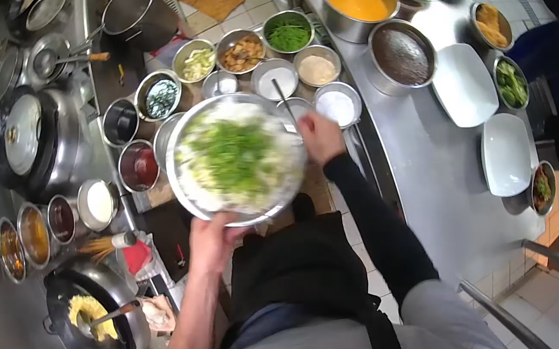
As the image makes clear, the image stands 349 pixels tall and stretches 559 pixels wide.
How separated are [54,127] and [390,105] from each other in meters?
1.175

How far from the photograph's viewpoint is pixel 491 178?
53.7 cm

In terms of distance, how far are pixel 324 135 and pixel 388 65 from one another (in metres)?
0.240

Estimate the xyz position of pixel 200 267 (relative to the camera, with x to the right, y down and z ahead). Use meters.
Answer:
(-0.136, 0.162, 0.425)

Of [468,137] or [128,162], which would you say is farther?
[128,162]

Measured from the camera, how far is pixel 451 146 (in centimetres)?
60.3

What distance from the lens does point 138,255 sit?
2.488 ft

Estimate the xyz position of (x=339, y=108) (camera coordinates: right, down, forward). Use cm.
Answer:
(16.4, -17.7, 68.7)

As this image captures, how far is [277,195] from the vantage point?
0.478 m

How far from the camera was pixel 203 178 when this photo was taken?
0.427 meters

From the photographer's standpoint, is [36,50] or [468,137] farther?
[36,50]

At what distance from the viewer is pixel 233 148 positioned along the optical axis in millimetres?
399

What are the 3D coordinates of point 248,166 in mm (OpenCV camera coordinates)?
(-49, -12, 410)

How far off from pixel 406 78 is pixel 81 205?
1033mm

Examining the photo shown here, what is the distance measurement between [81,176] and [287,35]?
0.932m

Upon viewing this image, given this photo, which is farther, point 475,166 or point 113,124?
point 113,124

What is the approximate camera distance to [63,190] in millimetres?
826

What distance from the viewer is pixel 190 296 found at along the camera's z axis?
40.9 cm

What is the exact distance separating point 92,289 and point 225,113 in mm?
826

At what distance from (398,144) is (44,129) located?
1.206m

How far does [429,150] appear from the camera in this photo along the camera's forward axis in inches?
24.00
